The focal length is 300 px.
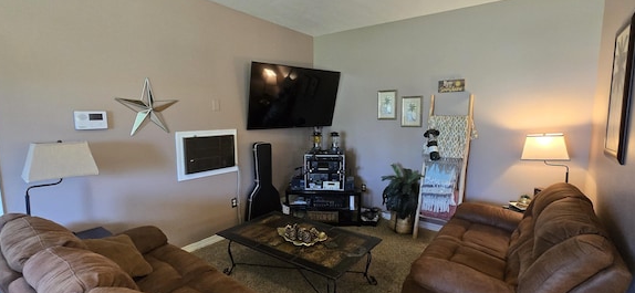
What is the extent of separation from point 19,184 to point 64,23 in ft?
3.84

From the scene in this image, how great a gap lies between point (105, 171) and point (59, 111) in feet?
1.80

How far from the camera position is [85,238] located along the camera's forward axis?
7.01 feet

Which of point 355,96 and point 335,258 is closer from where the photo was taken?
point 335,258

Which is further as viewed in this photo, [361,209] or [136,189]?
[361,209]

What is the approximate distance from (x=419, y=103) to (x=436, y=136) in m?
0.49

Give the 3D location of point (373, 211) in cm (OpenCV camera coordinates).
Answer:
(74, 86, 387)

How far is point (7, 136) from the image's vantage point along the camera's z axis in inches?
78.3

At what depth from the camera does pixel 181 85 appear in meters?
2.91

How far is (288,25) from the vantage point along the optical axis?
3.89m

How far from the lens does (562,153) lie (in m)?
2.54

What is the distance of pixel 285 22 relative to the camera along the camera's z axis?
3759 millimetres

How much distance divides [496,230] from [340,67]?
2.77 metres

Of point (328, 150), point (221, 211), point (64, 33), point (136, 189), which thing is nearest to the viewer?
point (64, 33)

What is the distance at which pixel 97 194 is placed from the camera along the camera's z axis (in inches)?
94.7

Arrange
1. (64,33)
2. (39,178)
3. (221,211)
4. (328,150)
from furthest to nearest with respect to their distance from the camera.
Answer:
(328,150) > (221,211) > (64,33) > (39,178)

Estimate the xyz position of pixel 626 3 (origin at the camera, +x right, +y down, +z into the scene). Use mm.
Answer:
(2001, -921, 1893)

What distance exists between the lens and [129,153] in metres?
2.59

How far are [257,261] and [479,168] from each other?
257cm

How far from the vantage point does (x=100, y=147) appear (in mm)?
2399

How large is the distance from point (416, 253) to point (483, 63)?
212cm

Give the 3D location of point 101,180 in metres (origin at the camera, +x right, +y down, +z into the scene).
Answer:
(-1.74, 0.28, 2.42)

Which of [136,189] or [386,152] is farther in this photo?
[386,152]
